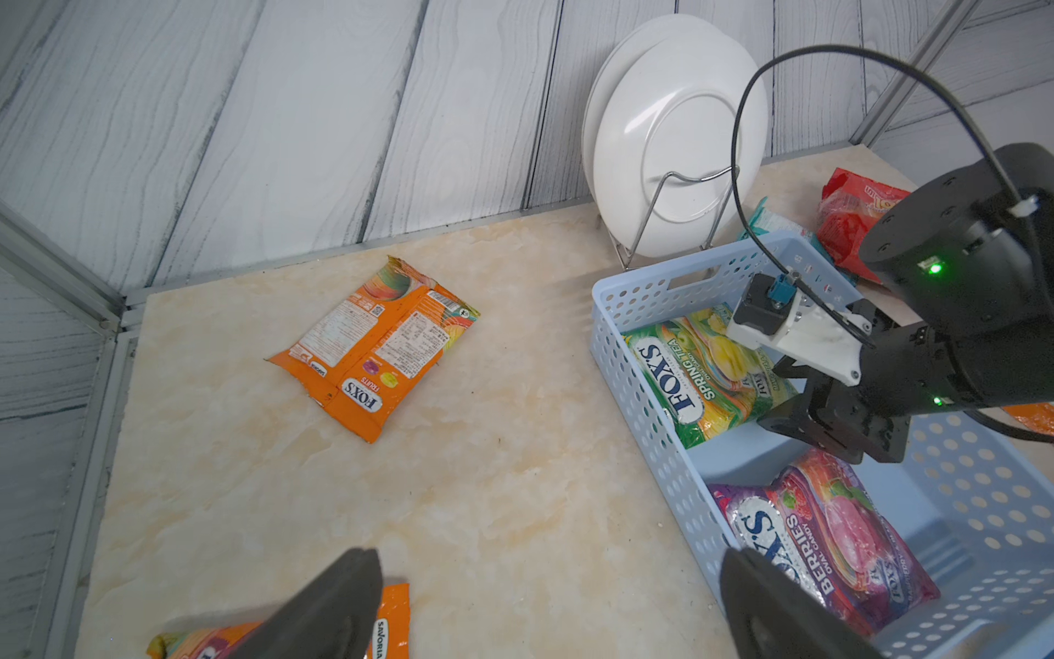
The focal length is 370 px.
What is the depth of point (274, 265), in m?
0.439
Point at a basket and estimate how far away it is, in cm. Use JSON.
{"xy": [968, 502], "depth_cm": 30.8}
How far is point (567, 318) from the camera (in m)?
0.415
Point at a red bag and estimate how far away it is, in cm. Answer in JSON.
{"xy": [858, 200], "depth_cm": 47.2}
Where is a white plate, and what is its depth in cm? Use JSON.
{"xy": [667, 119], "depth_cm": 34.0}
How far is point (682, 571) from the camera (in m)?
0.295
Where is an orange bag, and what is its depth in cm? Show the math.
Position in the image: (371, 348)
Edge pixels: (319, 404), (426, 276)
Span in the image = sqrt((426 - 319)**2 + (404 - 276)**2) = 167 px
Actual span ~ 15.6 cm
Distance = focal length * actual span / span in the image = 370 * 15.6 / 167 = 34.6 cm
